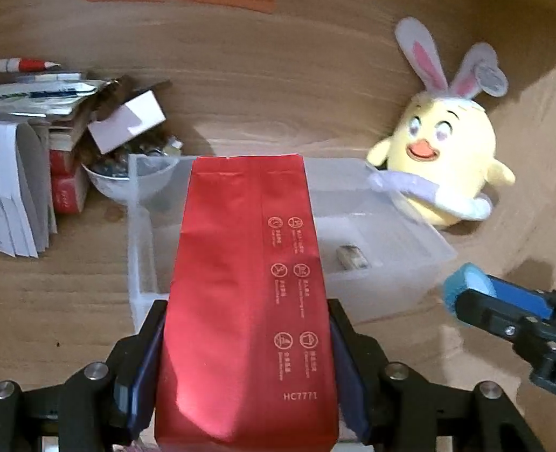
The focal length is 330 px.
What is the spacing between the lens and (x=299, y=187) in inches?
5.74

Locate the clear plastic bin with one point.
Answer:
[399, 268]

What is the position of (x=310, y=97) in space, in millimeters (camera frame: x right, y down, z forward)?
(44, -166, 406)

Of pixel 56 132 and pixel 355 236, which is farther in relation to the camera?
pixel 355 236

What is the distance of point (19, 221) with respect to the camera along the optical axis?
21.3cm

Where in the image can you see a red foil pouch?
(248, 300)

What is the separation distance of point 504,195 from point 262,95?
1.178 ft

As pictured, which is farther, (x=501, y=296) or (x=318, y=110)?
(x=318, y=110)

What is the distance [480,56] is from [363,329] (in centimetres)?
40.4

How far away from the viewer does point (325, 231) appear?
0.372m

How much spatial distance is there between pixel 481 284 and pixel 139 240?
0.731 ft

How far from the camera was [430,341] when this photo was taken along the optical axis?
0.275 metres

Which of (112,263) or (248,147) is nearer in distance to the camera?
(112,263)

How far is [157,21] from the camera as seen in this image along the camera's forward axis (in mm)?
290

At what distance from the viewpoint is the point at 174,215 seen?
1.054 feet

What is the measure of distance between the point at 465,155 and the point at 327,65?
0.204 metres

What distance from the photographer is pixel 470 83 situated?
367 mm

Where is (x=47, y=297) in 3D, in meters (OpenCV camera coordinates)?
(-0.189, 0.060, 0.220)

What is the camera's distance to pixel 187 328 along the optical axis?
0.323 feet
